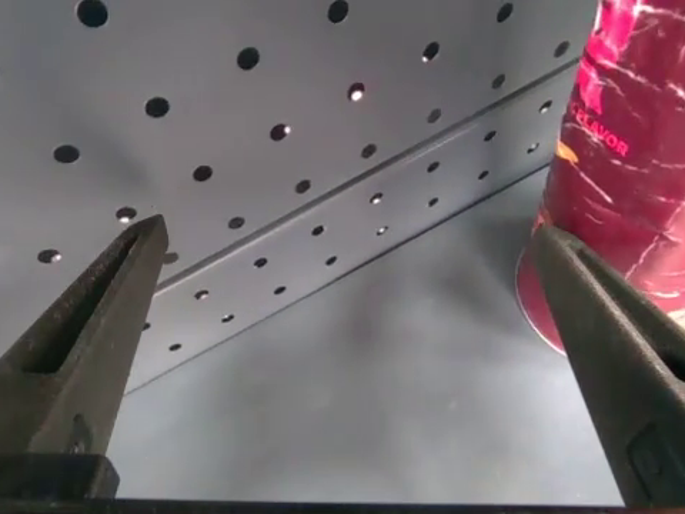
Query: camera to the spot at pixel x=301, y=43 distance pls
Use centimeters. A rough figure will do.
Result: 12
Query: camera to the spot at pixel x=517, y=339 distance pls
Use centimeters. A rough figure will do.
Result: 19
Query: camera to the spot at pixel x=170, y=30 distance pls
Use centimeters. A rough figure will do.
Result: 10
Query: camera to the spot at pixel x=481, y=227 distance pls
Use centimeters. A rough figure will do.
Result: 21
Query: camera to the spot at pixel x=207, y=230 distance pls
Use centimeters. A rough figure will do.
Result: 15
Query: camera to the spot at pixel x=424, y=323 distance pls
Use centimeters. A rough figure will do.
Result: 19
